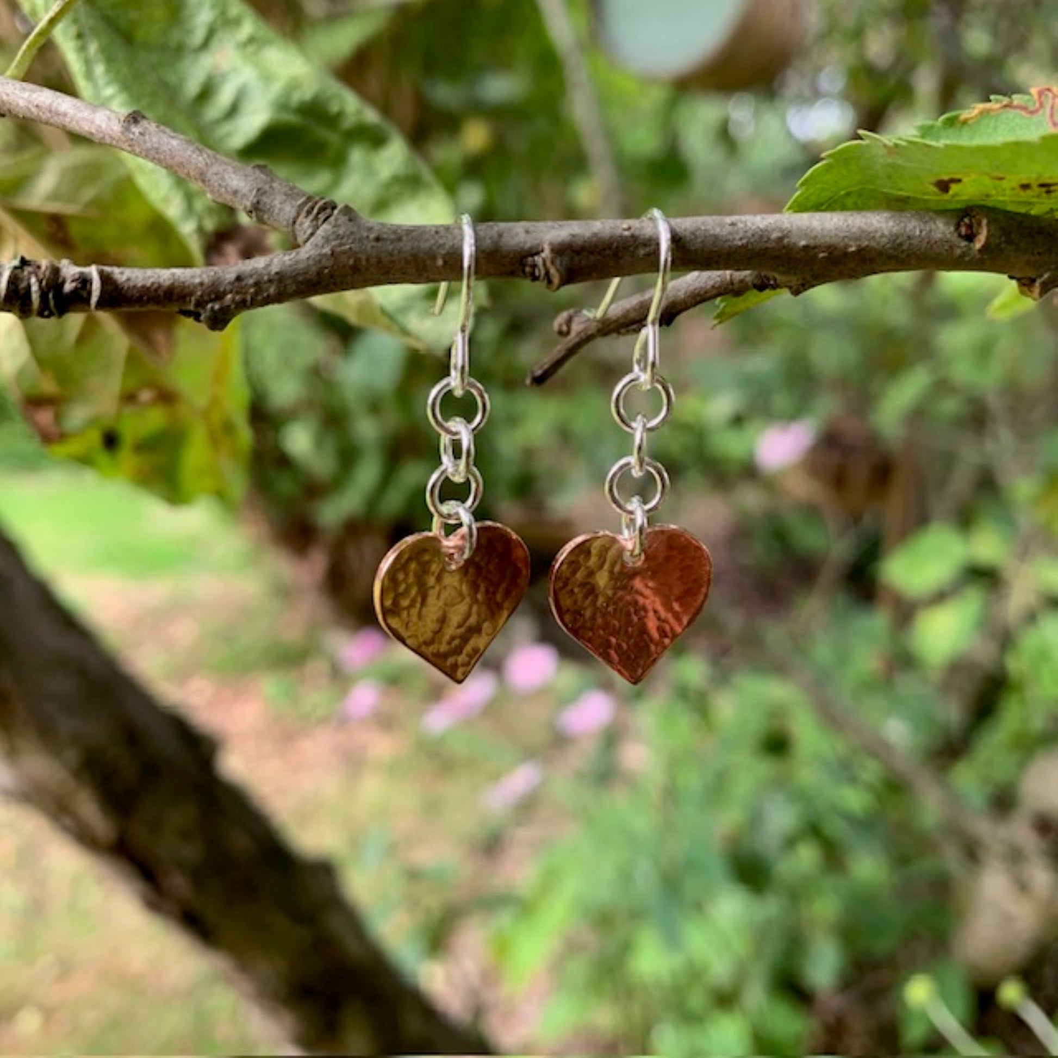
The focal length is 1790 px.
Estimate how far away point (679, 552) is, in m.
0.178
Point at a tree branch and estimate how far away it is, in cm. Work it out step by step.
Pixel: (636, 314)
Edges: (526, 380), (771, 276)
Apparent span = √((771 − 526)² + (380 − 276)²) = 266 px
Real span ≈ 2.5 cm
Depth = focal length × real span / apparent span = 1790 × 2.5 / 266 = 16.8 cm
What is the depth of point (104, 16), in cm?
18.5
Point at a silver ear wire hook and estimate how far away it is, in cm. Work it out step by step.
Pixel: (465, 310)
Edges: (456, 394), (467, 215)
Apparent span = √((467 − 456)² + (394 − 215)²) = 179 px
Real span ≈ 1.6 cm
Depth = focal length × real span / apparent span = 1790 × 1.6 / 179 = 16.0 cm
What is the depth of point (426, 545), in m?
0.172
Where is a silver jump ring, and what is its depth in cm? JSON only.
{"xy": [465, 455], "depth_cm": 16.9}
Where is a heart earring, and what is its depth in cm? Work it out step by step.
Pixel: (639, 559)
Edges: (623, 676), (658, 210)
Apparent span = √((658 − 623)² + (676 − 210)²) = 467 px
Real span ≈ 4.6 cm
Depth = focal length × real span / apparent span = 1790 × 4.6 / 467 = 17.6 cm
